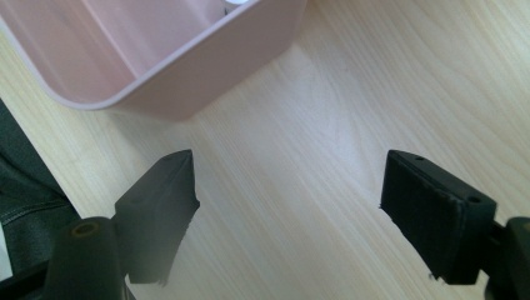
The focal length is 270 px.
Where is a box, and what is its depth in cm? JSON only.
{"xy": [140, 56], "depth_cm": 24.6}
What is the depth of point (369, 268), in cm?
25.2
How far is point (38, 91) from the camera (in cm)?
24.9
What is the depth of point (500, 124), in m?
0.25
